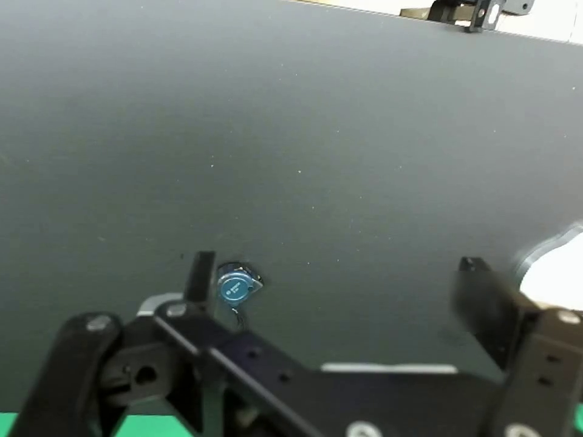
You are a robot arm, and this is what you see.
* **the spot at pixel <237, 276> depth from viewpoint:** 64.1 cm
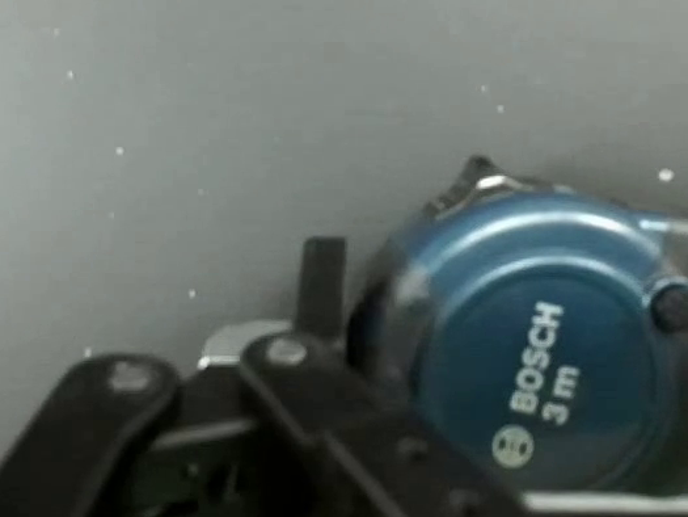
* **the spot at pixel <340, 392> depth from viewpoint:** 11.3 cm
